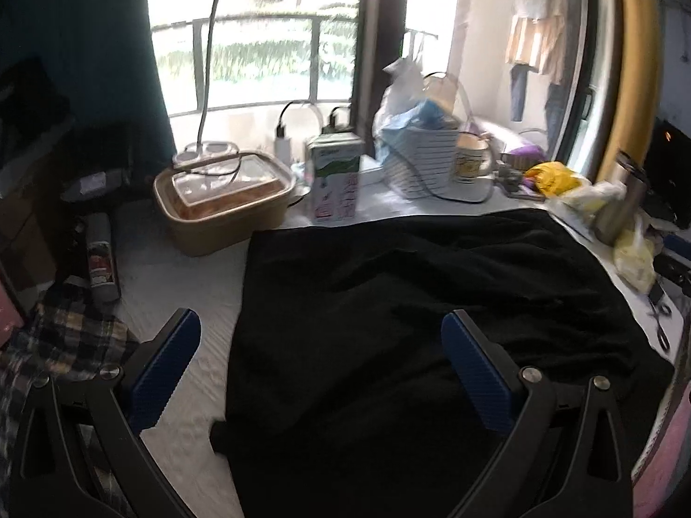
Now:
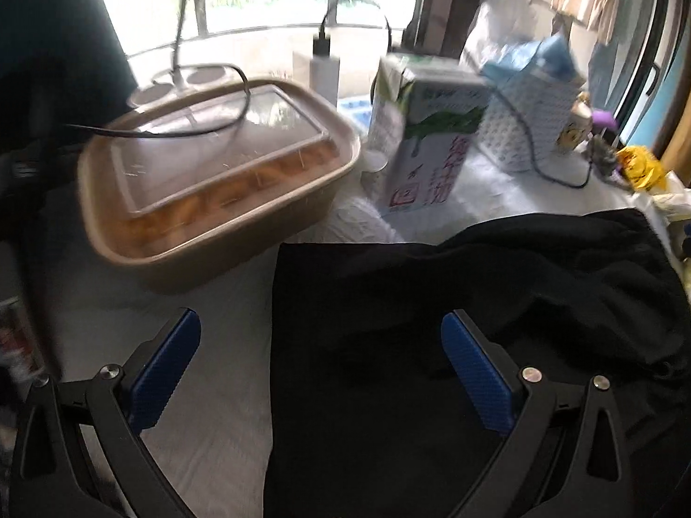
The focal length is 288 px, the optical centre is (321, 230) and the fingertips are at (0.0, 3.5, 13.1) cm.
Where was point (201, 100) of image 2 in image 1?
[214, 162]
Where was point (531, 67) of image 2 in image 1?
[409, 125]
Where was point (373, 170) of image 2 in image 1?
[301, 195]
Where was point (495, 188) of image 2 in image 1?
[395, 207]
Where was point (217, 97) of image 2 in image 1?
[222, 161]
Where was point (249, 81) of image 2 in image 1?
[240, 152]
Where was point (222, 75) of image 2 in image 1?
[225, 149]
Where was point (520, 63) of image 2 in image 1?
[402, 124]
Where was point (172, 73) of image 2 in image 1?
[197, 145]
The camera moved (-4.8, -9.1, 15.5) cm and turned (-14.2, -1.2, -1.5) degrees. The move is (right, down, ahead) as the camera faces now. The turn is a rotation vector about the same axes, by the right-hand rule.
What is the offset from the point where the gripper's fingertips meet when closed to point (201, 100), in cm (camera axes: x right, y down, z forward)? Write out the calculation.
Same point in image 1: (214, 162)
Lens distortion: too large to triangulate
Depth: about 17.2 cm
Right of the camera: about -8.3 cm
Down from the camera: about -9.0 cm
From the fingertips = (right, down, depth) - fingertips = (-8.3, -9.0, 17.2) - (0.0, 3.5, 13.1) = (-8.3, -12.5, 4.1) cm
Would the fingertips close on that exact spot? no
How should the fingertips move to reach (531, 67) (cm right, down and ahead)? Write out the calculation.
Same point in image 1: (409, 125)
Lens distortion: too large to triangulate
Depth: about 17.2 cm
Right of the camera: about 18.7 cm
Down from the camera: about -14.5 cm
From the fingertips = (right, down, depth) - fingertips = (18.7, -14.5, 17.2) - (0.0, 3.5, 13.1) = (18.7, -18.0, 4.1) cm
Would the fingertips close on that exact spot? no
